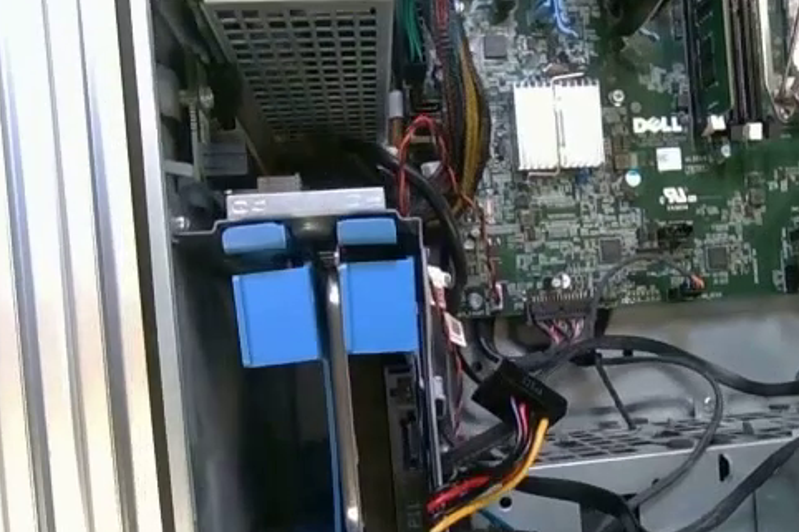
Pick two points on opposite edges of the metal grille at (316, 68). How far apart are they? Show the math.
Real size ≈ 4.9 cm
Edges: (241, 68), (388, 68)
Size in the image = 388 − 241 = 147 px
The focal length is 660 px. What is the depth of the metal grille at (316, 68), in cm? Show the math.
Distance from the camera = focal length × real size ÷ size in the image = 660 × 4.9 ÷ 147 = 22.0 cm
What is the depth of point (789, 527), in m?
0.238
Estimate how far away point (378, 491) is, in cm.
19.3
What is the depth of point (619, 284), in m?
0.338
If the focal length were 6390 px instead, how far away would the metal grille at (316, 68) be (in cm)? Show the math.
Distance from the camera = focal length × real size ÷ size in the image = 6390 × 4.9 ÷ 147 = 213.0 cm
